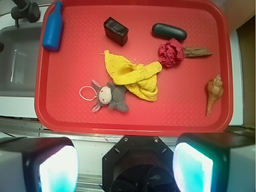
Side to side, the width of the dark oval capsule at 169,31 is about 0.029 m.
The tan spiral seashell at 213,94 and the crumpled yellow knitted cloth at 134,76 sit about 0.174 m from each other.
